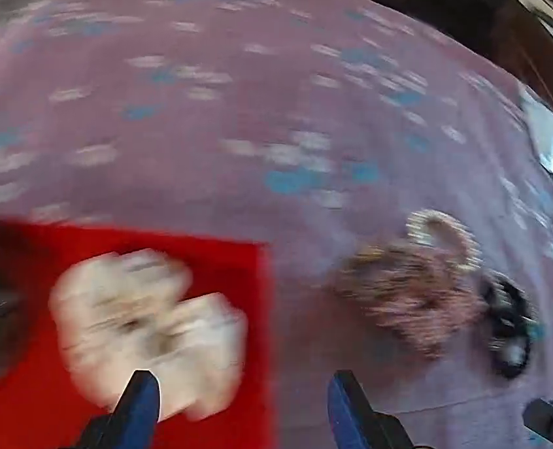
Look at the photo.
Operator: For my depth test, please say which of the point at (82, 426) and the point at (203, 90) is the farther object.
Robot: For the point at (82, 426) versus the point at (203, 90), the deeper object is the point at (203, 90).
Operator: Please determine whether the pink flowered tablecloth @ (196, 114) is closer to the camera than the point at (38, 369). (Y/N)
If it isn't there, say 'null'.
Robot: N
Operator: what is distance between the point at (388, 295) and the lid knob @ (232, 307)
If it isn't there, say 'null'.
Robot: null
